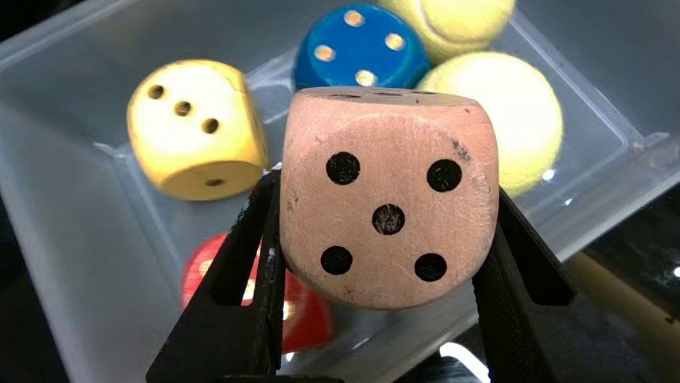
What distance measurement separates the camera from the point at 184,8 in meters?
0.17

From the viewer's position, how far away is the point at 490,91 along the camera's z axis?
5.69 inches

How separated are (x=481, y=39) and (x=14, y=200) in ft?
0.61

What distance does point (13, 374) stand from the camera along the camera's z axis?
180mm

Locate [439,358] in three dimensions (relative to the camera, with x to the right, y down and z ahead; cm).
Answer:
(4.3, 7.5, 18.2)

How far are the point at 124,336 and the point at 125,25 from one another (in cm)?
12.3

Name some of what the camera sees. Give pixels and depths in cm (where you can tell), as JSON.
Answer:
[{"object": "tan die", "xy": [387, 195]}, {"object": "yellow die", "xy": [194, 130], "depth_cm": 16.2}]

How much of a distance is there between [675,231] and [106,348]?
249 mm

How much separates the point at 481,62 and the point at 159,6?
0.13 metres

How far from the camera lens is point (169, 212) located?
211mm

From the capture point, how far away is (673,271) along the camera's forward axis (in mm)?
188

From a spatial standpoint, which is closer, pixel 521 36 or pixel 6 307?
pixel 6 307

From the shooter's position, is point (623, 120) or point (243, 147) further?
point (623, 120)

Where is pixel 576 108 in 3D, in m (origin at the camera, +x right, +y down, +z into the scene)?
(0.129, -0.045, 0.227)

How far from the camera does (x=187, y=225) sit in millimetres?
210

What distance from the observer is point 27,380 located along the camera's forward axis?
0.18 metres

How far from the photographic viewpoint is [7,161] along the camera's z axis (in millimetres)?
148

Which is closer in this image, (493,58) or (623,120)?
(493,58)
